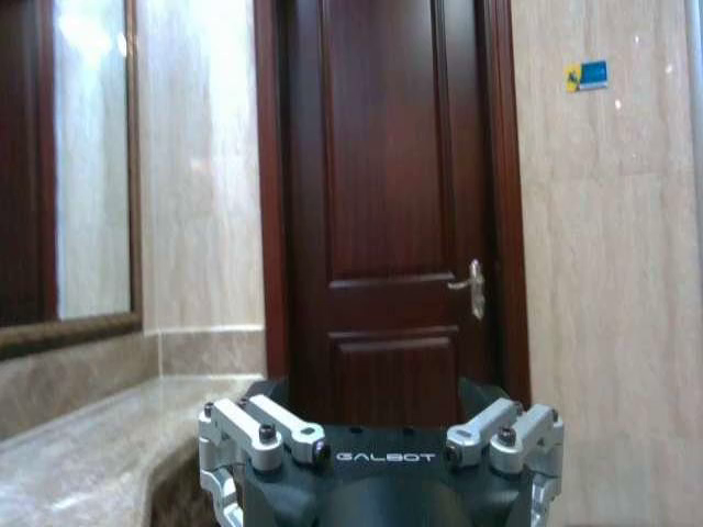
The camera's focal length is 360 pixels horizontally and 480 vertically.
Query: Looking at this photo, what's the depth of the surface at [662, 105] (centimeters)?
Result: 111 cm
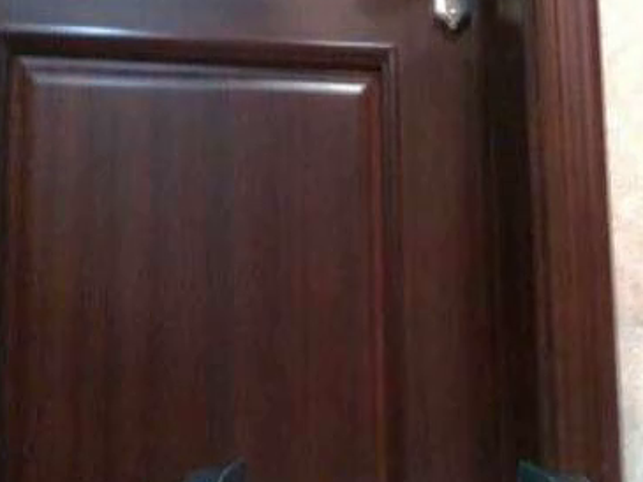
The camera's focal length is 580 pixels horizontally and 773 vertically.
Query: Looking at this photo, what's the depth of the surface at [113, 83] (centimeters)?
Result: 67 cm
